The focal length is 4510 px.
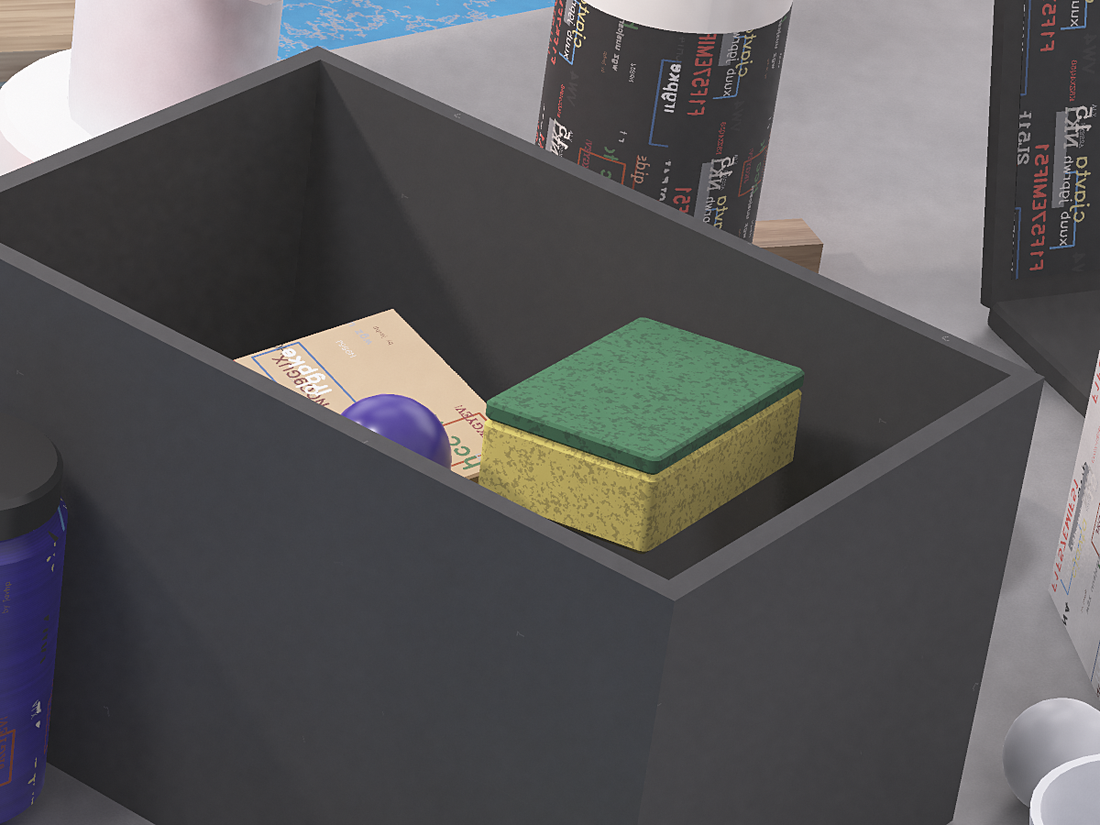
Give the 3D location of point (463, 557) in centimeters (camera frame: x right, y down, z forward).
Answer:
(-2.5, 4.2, 132.0)

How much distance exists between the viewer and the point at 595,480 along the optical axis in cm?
138.2

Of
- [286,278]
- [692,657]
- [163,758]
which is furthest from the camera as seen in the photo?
[286,278]

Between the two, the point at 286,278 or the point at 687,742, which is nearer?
the point at 687,742

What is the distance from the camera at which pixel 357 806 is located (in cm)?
138.2

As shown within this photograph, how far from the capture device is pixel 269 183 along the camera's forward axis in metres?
1.560

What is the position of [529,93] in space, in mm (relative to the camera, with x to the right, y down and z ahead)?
(-9, -138, 1952)

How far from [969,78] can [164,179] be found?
610mm

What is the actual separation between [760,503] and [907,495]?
133 millimetres

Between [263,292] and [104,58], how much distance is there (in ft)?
0.714

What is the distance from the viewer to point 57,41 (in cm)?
245.3

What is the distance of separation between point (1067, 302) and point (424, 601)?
0.550 m

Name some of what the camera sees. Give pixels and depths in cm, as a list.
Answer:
- ball [1048,742]: 149.1 cm

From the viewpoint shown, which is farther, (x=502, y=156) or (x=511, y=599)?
(x=502, y=156)

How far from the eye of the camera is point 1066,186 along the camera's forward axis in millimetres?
1810

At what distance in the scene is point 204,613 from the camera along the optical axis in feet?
4.579

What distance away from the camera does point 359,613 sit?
1.354 m

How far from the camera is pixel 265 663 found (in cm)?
138.6
